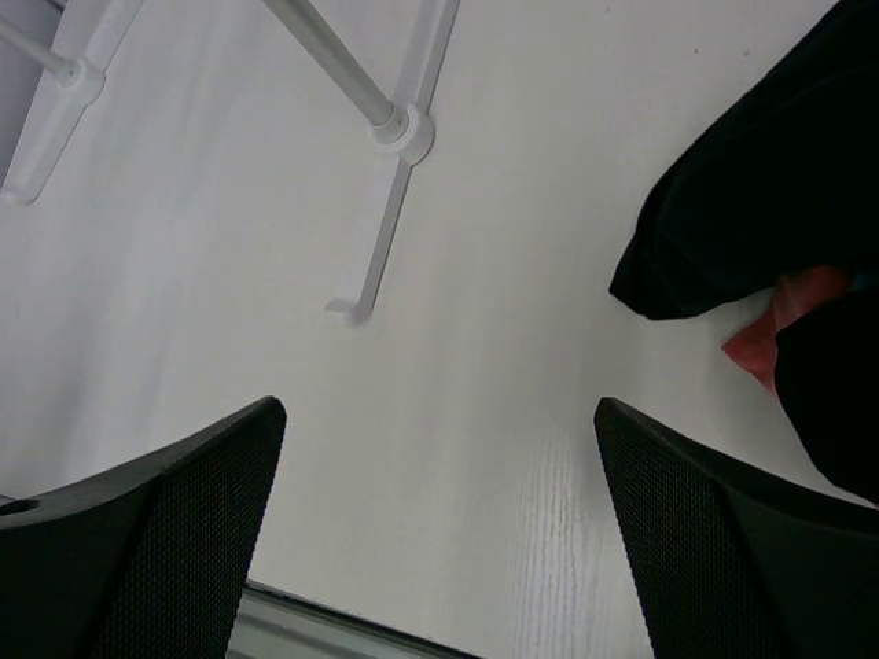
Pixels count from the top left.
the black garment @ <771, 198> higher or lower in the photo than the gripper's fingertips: Higher.
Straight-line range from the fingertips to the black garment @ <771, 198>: 20.8 cm.
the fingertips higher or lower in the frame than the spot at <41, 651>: Higher.
